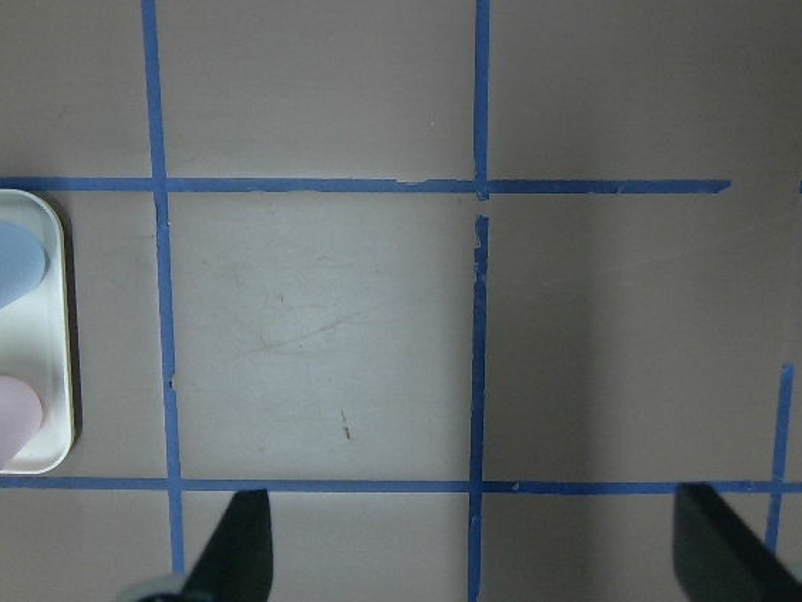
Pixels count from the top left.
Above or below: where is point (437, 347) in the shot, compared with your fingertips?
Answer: above
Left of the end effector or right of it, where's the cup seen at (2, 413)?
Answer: left
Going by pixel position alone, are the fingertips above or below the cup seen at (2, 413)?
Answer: below
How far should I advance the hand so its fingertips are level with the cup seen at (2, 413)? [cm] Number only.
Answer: 29.4
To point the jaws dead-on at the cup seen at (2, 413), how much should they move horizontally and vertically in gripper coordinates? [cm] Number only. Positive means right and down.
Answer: -30.8, 8.2
